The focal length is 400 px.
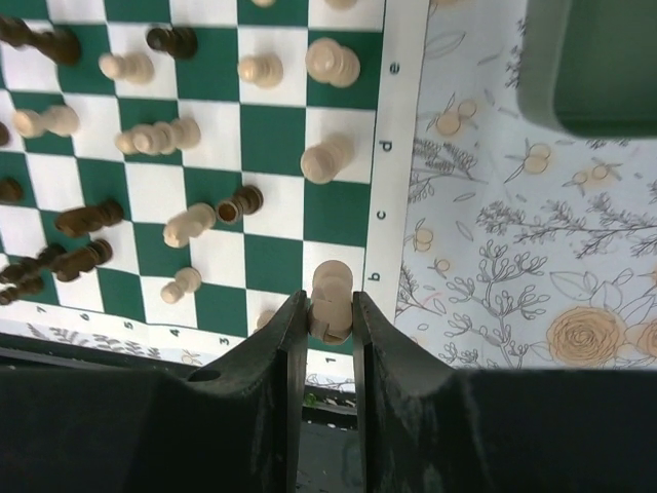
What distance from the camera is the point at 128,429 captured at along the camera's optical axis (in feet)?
0.10

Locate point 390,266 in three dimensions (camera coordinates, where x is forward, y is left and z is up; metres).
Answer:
(0.232, -0.033, -0.009)

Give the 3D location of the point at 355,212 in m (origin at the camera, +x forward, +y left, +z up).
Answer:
(0.225, -0.013, 0.022)

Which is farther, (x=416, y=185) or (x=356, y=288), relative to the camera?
(x=356, y=288)

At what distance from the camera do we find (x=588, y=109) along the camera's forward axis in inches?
7.29

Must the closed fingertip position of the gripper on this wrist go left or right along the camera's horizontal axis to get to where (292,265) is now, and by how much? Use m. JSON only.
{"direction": "left", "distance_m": 0.023}

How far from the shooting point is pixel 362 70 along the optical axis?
0.653 feet

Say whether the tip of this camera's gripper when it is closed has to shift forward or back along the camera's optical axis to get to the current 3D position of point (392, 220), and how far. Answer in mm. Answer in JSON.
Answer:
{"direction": "forward", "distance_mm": 73}

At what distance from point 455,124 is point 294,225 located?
0.10 meters

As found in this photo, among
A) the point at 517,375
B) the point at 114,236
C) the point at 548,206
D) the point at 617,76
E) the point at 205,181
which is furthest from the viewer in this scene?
the point at 114,236

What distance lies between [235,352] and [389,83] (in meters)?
0.16

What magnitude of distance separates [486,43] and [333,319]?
14.7 centimetres

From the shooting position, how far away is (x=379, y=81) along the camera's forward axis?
199 millimetres

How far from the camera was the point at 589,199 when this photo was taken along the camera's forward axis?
0.20m

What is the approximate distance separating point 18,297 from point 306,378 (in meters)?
0.21

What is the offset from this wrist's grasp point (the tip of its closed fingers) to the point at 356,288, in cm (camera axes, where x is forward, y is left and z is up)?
(9.1, -1.6, -0.3)

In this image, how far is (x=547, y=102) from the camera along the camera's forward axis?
187mm

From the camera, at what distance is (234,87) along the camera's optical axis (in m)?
0.21

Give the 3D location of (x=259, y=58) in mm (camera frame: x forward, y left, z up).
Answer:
(187, 34, 90)

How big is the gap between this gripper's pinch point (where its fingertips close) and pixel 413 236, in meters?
0.09

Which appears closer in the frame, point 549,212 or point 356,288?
point 549,212

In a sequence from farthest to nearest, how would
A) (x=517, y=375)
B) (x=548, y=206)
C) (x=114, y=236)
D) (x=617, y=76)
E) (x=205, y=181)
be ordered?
(x=114, y=236) > (x=205, y=181) > (x=548, y=206) > (x=617, y=76) > (x=517, y=375)

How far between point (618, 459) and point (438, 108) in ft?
0.63

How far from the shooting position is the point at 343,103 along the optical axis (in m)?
0.21

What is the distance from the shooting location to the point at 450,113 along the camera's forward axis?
0.20m

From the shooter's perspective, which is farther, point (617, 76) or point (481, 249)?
point (481, 249)

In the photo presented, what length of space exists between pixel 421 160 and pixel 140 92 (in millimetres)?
161
